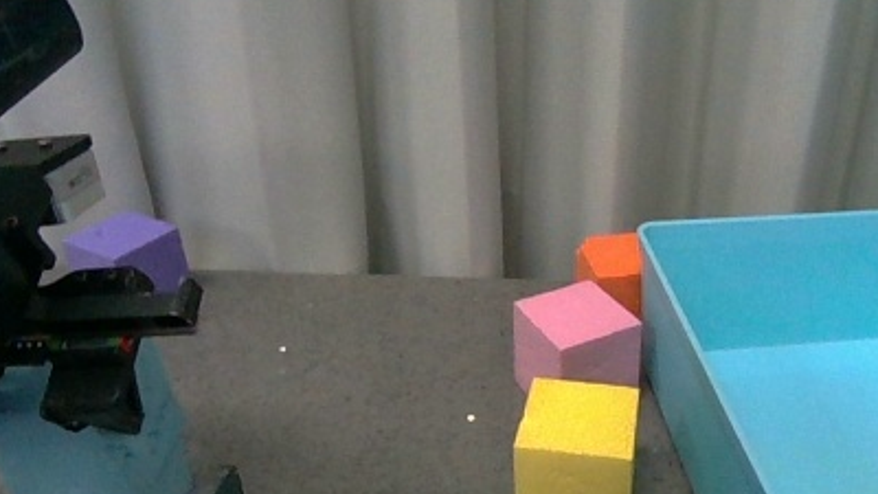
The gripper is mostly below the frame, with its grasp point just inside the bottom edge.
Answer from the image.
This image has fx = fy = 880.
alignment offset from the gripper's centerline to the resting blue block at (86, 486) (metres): left 0.194, down 0.191
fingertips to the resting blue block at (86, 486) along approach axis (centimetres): 20.8
